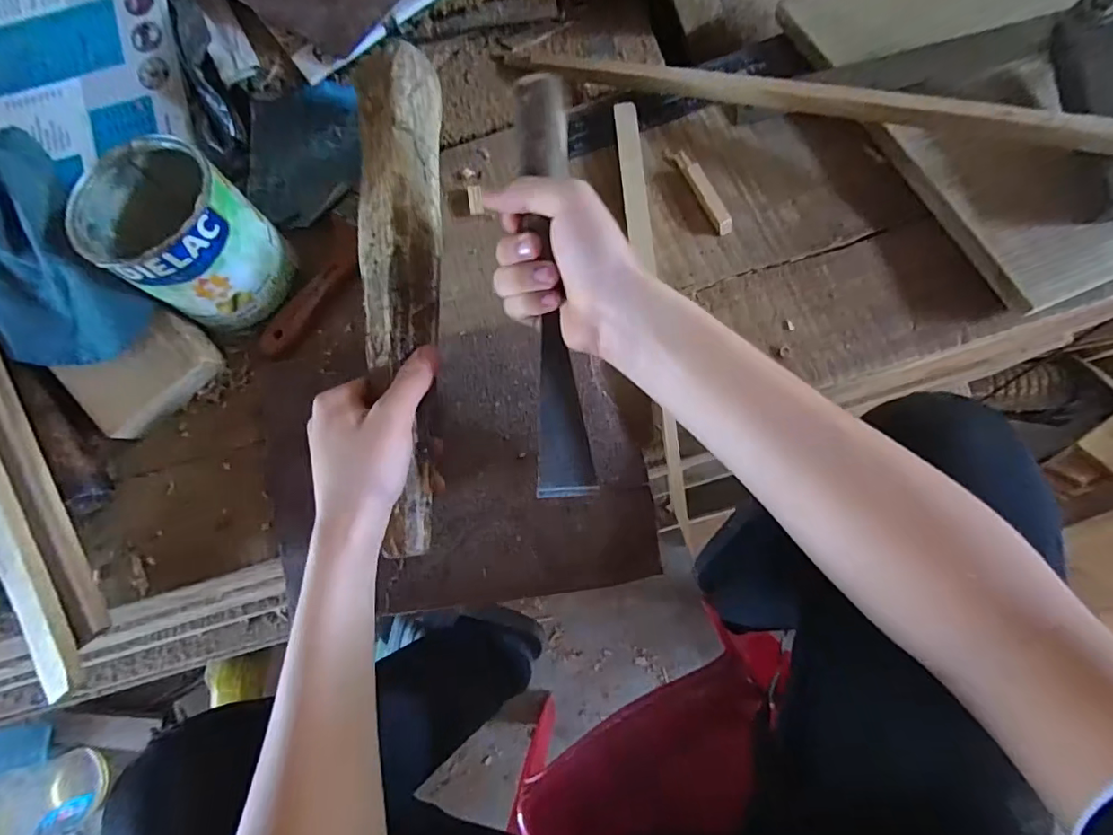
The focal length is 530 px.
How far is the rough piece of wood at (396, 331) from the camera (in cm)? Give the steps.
Edges: (396, 42), (406, 558)
Physical size ≈ 36.5 cm
Apparent size = √((406 - 396)² + (558 - 42)²) = 516 px
Distance = focal length · physical size / apparent size = 530 · 36.5 / 516 = 37.5 cm
